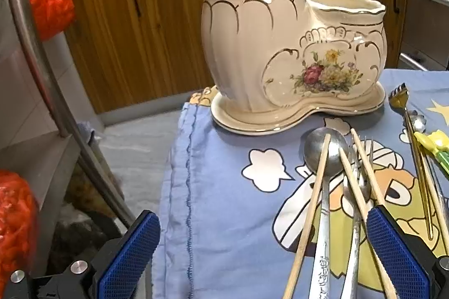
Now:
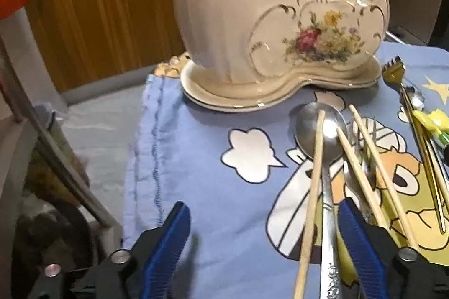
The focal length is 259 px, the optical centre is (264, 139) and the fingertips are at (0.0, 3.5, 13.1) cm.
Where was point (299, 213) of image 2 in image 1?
[301, 216]
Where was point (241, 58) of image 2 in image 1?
[257, 92]
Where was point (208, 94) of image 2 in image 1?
[233, 120]
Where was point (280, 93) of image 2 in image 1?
[294, 119]
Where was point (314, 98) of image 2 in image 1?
[323, 123]
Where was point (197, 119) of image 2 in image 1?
[224, 141]
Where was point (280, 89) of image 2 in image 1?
[293, 116]
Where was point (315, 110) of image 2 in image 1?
[321, 134]
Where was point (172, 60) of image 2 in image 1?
[205, 90]
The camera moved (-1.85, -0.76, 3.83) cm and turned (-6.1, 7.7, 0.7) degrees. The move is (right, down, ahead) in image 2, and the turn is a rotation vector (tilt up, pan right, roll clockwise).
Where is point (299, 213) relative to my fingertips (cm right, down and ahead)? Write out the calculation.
Match in image 1: (301, 216)
Lens distortion: small
Corrected for the turn = (301, 216) rotated by (6.1, -7.7, -0.7) degrees = (266, 186)
Disparity in x = 266 - 299 = -33 px
Pixels from centre = 266 - 264 = 2 px
Depth = (focal length * move right - pixels from centre * move ahead) / disparity = (259 * (-1.85) - 2 * 3.83) / (-33) = (-479.15 - 7.66) / (-33) = -486.81 / (-33) = 14.8 cm
Right of the camera: about 2.1 cm
Down from the camera: about 4.4 cm
From the fingertips = (right, down, depth) - fingertips = (2.1, 4.4, 14.8) - (0.0, 3.5, 13.1) = (2.1, 0.9, 1.7) cm
Between the fingers? maybe
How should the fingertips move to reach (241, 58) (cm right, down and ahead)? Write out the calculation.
Match in image 1: (257, 92)
Lens distortion: small
Corrected for the turn = (257, 92) rotated by (6.1, -7.7, -0.7) degrees = (220, 62)
Disparity in x = 220 - 241 = -21 px
Pixels from centre = 220 - 264 = -44 px
Depth = (focal length * move right - pixels from centre * move ahead) / disparity = (259 * (-1.85) - (-44) * 3.83) / (-21) = (-479.15 - (-168.52)) / (-21) = -310.63 / (-21) = 14.8 cm
Right of the camera: about -1.4 cm
Down from the camera: about -4.8 cm
From the fingertips = (right, down, depth) - fingertips = (-1.4, -4.8, 14.8) - (0.0, 3.5, 13.1) = (-1.4, -8.3, 1.7) cm
Between the fingers? no
